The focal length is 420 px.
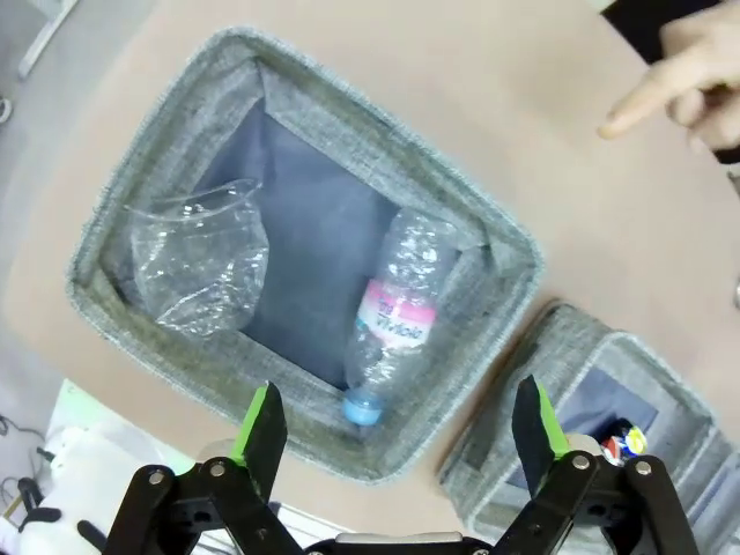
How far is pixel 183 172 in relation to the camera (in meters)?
0.295

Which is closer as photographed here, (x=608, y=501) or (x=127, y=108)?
(x=608, y=501)

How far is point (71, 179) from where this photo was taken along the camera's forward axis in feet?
0.941

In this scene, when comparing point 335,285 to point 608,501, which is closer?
point 608,501

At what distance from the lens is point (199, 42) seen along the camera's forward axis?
28.6cm

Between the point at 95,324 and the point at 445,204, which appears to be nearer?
the point at 95,324

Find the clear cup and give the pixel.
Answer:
[202, 258]

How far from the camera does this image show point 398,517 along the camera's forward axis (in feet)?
1.292

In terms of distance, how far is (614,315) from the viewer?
1.290 feet

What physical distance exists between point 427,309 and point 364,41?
0.737ft

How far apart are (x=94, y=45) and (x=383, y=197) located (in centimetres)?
130.3

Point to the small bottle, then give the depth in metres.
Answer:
(399, 303), 0.294 metres

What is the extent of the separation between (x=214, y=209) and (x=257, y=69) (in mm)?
113

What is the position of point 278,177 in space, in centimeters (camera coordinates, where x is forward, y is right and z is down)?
(31.2, -7.5, -8.2)

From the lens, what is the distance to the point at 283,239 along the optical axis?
322 mm

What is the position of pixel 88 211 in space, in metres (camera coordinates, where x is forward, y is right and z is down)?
(0.295, -0.244, -0.062)

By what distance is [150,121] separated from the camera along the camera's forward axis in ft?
0.740

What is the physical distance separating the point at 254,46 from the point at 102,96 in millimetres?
158

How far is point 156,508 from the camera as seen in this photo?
0.263ft
